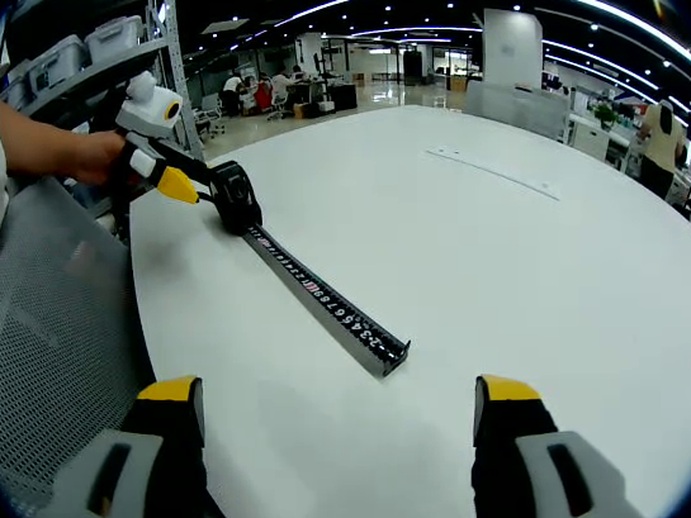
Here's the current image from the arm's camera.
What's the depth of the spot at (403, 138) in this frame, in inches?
About 23.2 in.
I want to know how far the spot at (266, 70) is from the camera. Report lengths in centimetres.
About 482.4 cm.
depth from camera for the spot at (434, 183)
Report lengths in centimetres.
About 39.5 cm.
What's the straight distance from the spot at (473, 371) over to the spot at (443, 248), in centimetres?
About 14.2 cm.
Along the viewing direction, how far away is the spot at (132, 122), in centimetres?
About 20.4 cm.
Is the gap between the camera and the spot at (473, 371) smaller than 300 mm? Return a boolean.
True
